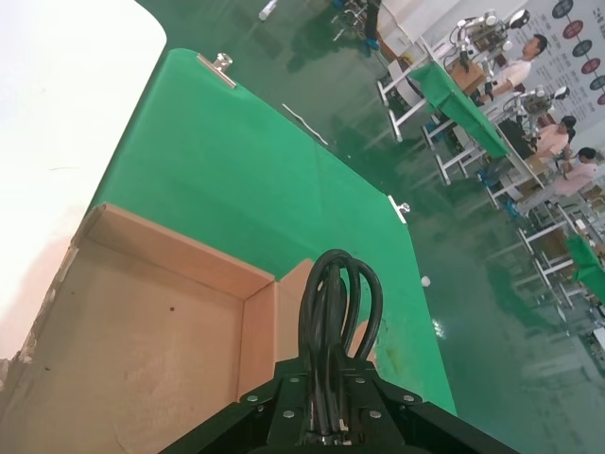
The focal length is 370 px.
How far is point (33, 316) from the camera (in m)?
0.259
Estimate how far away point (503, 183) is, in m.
4.676
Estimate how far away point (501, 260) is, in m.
3.783
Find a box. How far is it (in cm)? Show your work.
Position in the image: (469, 80)
Endpoints: (453, 62), (478, 86)
Apparent size = sqrt((478 - 453)^2 + (86 - 62)^2) = 35 px
True size: about 37.5 cm
Depth = focal length * true size / apparent size = 370 * 37.5 / 35 = 396.4 cm
